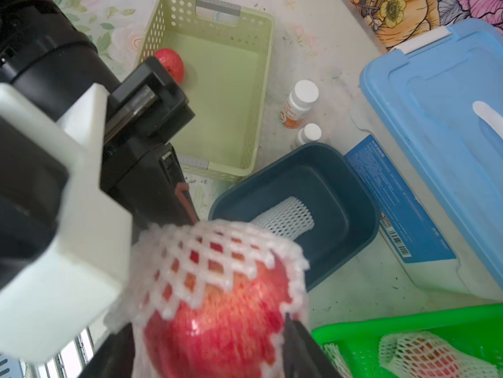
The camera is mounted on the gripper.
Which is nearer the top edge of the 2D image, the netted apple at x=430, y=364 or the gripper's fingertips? the gripper's fingertips
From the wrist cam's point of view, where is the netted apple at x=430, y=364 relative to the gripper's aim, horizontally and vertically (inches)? 11.2 inches to the right, then 11.7 inches down
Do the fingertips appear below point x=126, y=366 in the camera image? no
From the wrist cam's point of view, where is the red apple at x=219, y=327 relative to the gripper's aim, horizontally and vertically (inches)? 0.1 inches to the right, then 0.0 inches up
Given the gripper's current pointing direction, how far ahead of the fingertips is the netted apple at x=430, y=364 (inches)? 6.9 inches
